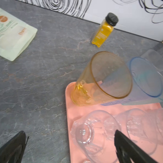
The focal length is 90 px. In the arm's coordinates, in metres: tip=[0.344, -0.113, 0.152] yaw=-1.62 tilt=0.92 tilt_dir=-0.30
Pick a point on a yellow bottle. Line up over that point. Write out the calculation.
Yellow bottle: pixel (103, 32)
Spot straight below the gripper: (51, 130)
Error right in the image ≈ 0.153 m
Error up in the image ≈ 0.293 m
Image right, in the arm's axes = (cos(yaw), sin(yaw)) = (cos(-1.62), sin(-1.62)) = (-0.049, -0.999)
Image up, in the arm's axes = (-sin(yaw), cos(yaw)) = (0.999, -0.049)
Move = error right × image right + error up × image up = 0.153 × (-0.049, -0.999) + 0.293 × (0.999, -0.049) = (0.285, -0.167) m
New position = tip + move = (0.344, -0.113) + (0.285, -0.167) = (0.629, -0.280) m
Distance to move = √(0.285² + (-0.167)²) = 0.330 m
Lined up before the move (within 0.02 m)? 0.330 ≥ 0.02, so no
